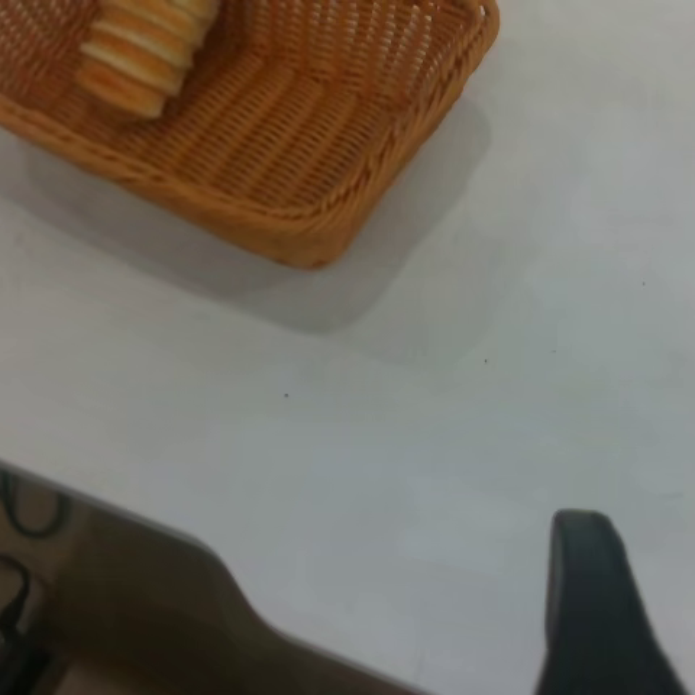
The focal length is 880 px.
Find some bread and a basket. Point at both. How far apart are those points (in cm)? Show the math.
Bread: at (113, 87), depth ≈ 50.8 cm
Basket: at (310, 100), depth ≈ 54.9 cm
Difference across the image ≈ 10.9 cm
Depth difference = 54.9 − 50.8 = 4.1 cm
Total distance = √(difference across the image² + depth difference²) = √(10.9² + 4.1²) = 11.6 cm
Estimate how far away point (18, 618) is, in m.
1.221
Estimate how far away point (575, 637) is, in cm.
9.2
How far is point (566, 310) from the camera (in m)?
0.492
